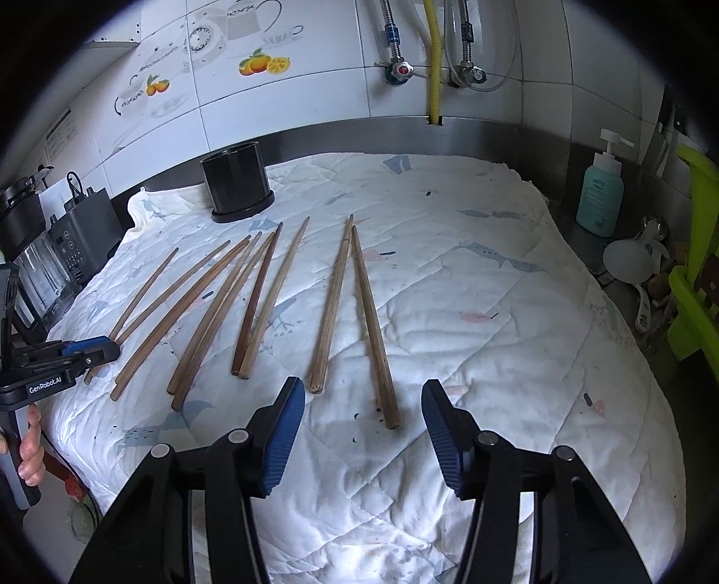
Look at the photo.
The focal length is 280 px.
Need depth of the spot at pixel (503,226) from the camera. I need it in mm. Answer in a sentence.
The estimated depth of the spot at pixel (503,226) from the camera is 286 mm.
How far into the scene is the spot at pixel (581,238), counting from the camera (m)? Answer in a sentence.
Looking through the camera, the spot at pixel (581,238) is about 0.286 m away.
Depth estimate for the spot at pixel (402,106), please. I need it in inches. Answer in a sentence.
The depth of the spot at pixel (402,106) is 16.4 in.
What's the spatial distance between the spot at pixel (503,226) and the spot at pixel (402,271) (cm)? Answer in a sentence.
A string stretched from the spot at pixel (503,226) to the spot at pixel (402,271) would measure 15.7 cm.
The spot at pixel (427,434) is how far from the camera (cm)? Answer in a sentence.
The distance from the camera to the spot at pixel (427,434) is 12.5 cm.
